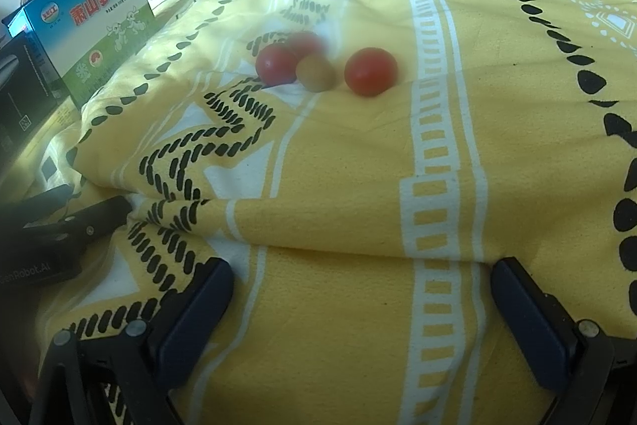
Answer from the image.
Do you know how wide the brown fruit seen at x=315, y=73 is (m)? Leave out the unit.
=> 0.024
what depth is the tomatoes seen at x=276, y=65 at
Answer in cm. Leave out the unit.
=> 18.1
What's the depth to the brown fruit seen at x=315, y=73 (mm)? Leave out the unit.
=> 168
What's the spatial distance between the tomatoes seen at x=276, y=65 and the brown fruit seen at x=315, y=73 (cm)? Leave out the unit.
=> 3.2
